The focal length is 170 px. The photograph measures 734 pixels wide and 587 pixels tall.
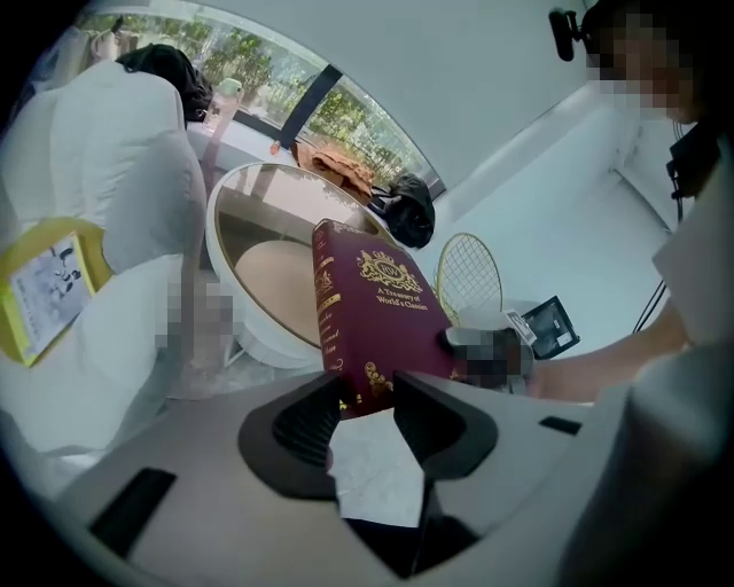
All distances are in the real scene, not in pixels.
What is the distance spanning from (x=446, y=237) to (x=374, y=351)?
3.590ft

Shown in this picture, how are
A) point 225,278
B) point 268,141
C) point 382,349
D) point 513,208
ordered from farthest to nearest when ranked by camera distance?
1. point 513,208
2. point 268,141
3. point 225,278
4. point 382,349

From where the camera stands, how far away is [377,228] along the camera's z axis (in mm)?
677

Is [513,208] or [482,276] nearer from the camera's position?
[513,208]

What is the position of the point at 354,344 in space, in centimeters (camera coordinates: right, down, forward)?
(-0.8, 3.8, 11.8)

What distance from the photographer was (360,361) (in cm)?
11.4

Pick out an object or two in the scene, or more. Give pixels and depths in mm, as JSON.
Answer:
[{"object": "book", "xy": [373, 317], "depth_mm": 134}]

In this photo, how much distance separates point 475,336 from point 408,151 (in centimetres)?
125.4

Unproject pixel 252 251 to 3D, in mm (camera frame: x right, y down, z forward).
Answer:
(-364, -124, 496)

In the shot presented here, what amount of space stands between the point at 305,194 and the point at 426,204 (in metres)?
0.546

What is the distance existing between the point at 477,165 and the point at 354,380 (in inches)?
51.68

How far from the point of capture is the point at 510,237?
1.188m

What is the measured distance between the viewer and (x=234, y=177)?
256 mm

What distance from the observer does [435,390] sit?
0.078 meters

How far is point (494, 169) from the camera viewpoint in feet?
2.566

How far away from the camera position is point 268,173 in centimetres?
37.5

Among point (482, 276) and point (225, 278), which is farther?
point (482, 276)

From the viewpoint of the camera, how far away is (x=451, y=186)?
0.948 metres
